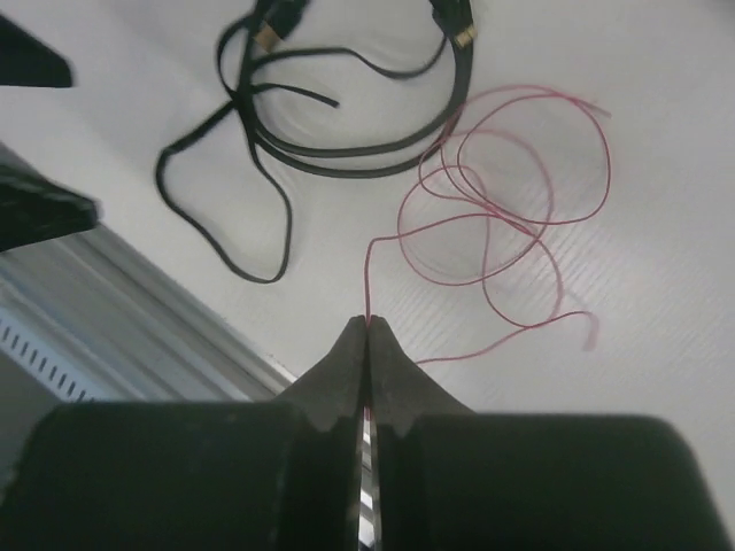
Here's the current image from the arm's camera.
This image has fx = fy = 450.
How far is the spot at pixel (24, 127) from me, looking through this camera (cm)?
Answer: 34.8 centimeters
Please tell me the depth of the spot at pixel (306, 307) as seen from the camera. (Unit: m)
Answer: 0.317 meters
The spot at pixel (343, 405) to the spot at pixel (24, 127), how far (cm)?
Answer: 40.4 centimeters
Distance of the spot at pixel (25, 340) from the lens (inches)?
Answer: 15.4 inches
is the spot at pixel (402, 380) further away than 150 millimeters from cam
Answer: no
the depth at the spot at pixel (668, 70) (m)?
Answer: 0.237 meters
